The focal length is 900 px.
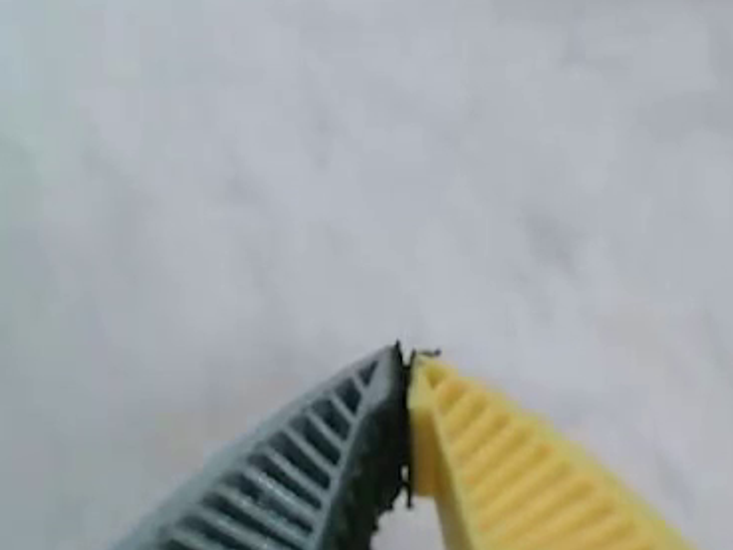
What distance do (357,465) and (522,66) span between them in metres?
0.135

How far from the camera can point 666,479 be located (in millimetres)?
176

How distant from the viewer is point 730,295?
0.596 feet

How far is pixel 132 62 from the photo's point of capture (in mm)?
264

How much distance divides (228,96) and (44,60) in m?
0.067

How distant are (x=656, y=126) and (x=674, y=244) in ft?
0.095

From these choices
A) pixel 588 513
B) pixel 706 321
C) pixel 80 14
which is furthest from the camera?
pixel 80 14

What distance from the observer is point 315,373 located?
0.211 metres

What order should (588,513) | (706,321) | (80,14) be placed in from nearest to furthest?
(588,513), (706,321), (80,14)

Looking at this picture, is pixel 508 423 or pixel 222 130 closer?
pixel 508 423

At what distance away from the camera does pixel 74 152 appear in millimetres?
261

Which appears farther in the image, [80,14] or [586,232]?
[80,14]

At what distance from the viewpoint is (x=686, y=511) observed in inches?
6.82

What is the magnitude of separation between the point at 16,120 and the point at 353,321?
5.10 inches

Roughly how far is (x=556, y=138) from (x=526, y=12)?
36 millimetres

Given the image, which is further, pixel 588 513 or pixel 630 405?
pixel 630 405

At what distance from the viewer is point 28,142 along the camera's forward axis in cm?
26.9

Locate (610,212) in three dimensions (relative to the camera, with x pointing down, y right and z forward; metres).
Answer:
(-0.014, 0.054, 0.196)

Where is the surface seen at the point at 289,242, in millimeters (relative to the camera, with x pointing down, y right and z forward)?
(-8, -19, 225)

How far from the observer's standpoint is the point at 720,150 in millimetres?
192

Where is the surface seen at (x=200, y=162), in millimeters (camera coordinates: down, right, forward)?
(-30, -44, 244)

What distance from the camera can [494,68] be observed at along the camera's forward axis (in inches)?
8.59
